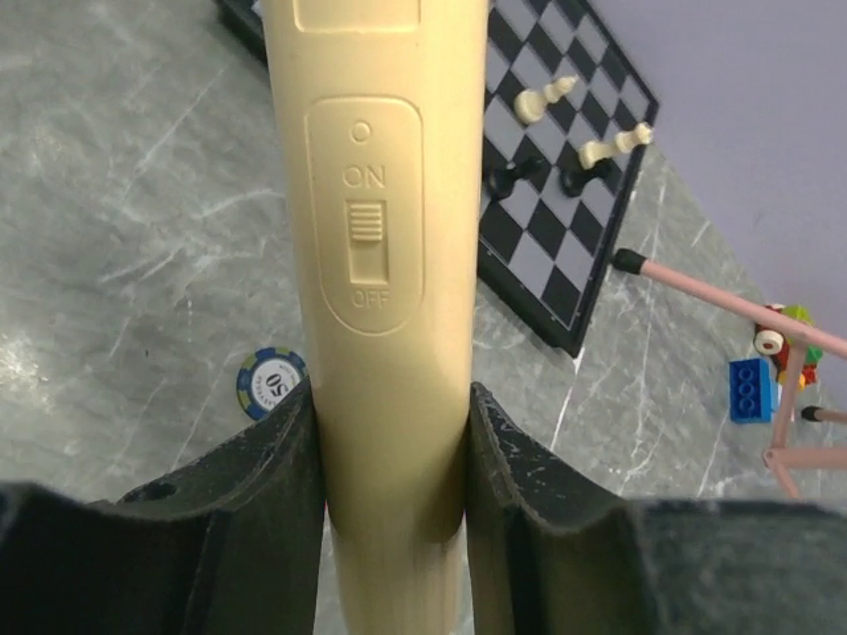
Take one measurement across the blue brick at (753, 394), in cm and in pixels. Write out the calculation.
True span ~ 6.5 cm
Opposite edges: (753, 359), (753, 422)
Span in pixels = 422 - 359 = 63 px
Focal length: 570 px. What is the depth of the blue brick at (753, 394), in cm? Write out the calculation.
Depth = focal length * true span / span in pixels = 570 * 6.5 / 63 = 58.8 cm
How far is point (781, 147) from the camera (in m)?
0.556
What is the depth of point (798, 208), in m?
0.595
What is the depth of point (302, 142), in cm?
8.5
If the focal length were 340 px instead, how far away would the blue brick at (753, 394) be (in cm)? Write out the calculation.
Depth = focal length * true span / span in pixels = 340 * 6.5 / 63 = 35.1 cm
